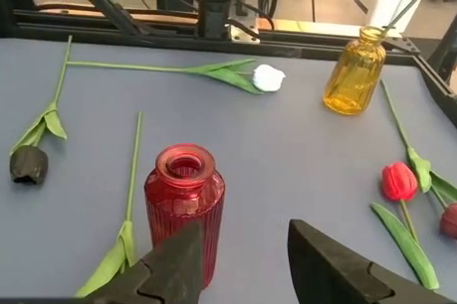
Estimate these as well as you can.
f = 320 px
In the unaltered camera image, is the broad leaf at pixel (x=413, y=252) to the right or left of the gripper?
Right.

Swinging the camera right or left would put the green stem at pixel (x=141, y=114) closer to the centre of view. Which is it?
Left.

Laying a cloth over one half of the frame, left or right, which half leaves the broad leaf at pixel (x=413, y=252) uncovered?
Left.

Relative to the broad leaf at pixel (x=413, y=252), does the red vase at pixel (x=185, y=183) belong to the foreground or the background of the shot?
The foreground.

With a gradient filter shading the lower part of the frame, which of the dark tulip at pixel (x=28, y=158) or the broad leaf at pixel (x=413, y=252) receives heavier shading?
The broad leaf.

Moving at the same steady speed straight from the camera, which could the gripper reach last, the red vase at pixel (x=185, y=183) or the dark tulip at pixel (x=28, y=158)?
The dark tulip.

